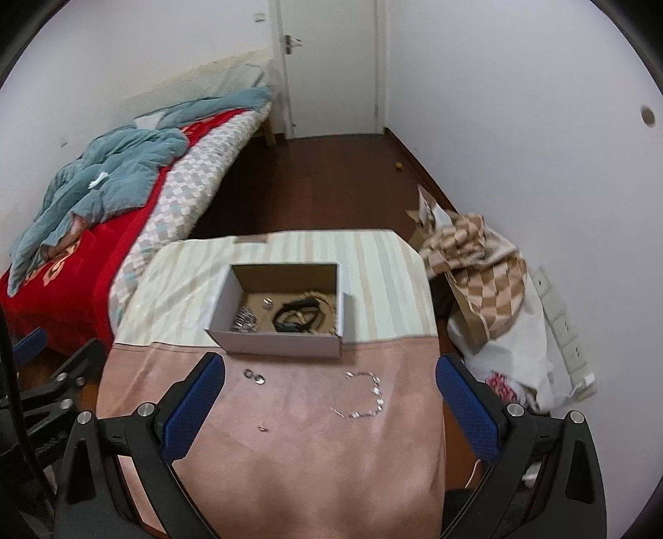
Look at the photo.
Prompt: In this image, which is closer: the point at (x=252, y=279) or the point at (x=540, y=335)?
Response: That's the point at (x=252, y=279).

Prompt: What distance separates the point at (x=287, y=205) from the camera (centimetres)?
Response: 137.8 centimeters, roughly.

Prompt: the camera and the point at (x=485, y=415) more than 10 centimeters apart? True or false?
Response: false

Prompt: Which of the two, the point at (x=202, y=138) or the point at (x=418, y=256), is further from the camera?
Response: The point at (x=202, y=138) is further.

Prompt: camera to the point at (x=336, y=178) distance pls
Give it in centimetres.
Response: About 155.4 centimeters.

Prompt: Find the distance between the point at (x=202, y=138) and the point at (x=287, y=205). Give it in centimetres.
Response: I'd say 61.0 centimeters.

